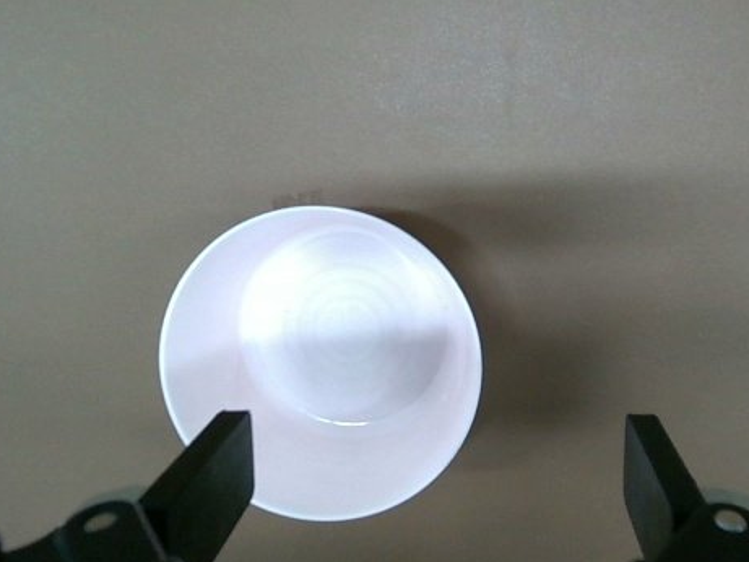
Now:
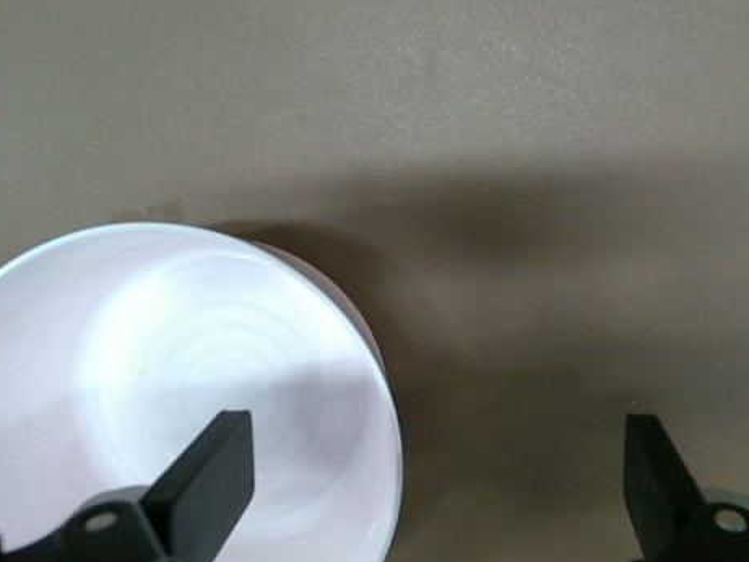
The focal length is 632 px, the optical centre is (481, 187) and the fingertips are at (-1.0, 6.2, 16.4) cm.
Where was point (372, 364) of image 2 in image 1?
[453, 317]
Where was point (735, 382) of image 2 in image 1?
[724, 351]
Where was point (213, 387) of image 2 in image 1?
[337, 325]
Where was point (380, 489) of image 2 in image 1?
[453, 405]
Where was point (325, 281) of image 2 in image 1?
[426, 254]
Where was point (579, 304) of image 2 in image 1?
[605, 283]
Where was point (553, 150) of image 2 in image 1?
[592, 171]
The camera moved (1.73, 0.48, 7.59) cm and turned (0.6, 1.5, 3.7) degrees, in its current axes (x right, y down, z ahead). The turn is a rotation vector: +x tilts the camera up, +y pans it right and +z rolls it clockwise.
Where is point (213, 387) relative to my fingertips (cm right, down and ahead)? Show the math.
Match in image 1: (337, 325)
Lens distortion: small
Corrected for the turn = (337, 325) rotated by (-0.6, -1.5, -3.7) degrees = (329, 342)
Shift in x = 329 - 213 = 116 px
Pixels from centre = 329 - 481 = -152 px
Depth = (focal length * move right - pixels from centre * move ahead) / shift = (632 * 1.73 - (-152) * 7.59) / 116 = (1093.36 - (-1153.68)) / 116 = 2247.04 / 116 = 19.4 cm
Right of the camera = (x - centre x) * depth / focal length = (213 - 481) * 19.4 / 632 = -8.2 cm
Down from the camera = (y - centre y) * depth / focal length = (387 - 187) * 19.4 / 632 = 6.1 cm
Offset = (right, down, depth) - fingertips = (-8.2, 6.1, 19.4) - (-1.0, 6.2, 16.4) = (-7.2, -0.1, 3.0) cm
Between the fingers? no
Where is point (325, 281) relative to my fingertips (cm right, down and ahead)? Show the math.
Match in image 1: (426, 254)
Lens distortion: small
Corrected for the turn = (426, 254) rotated by (-0.6, -1.5, -3.7) degrees = (414, 265)
Shift in x = 414 - 325 = 89 px
Pixels from centre = 414 - 481 = -67 px
Depth = (focal length * move right - pixels from centre * move ahead) / shift = (632 * 1.73 - (-67) * 7.59) / 89 = (1093.36 - (-508.53)) / 89 = 1601.89 / 89 = 18.0 cm
Right of the camera = (x - centre x) * depth / focal length = (325 - 481) * 18.0 / 632 = -4.4 cm
Down from the camera = (y - centre y) * depth / focal length = (281 - 187) * 18.0 / 632 = 2.7 cm
Offset = (right, down, depth) - fingertips = (-4.4, 2.7, 18.0) - (-1.0, 6.2, 16.4) = (-3.4, -3.5, 1.6) cm
Between the fingers? no
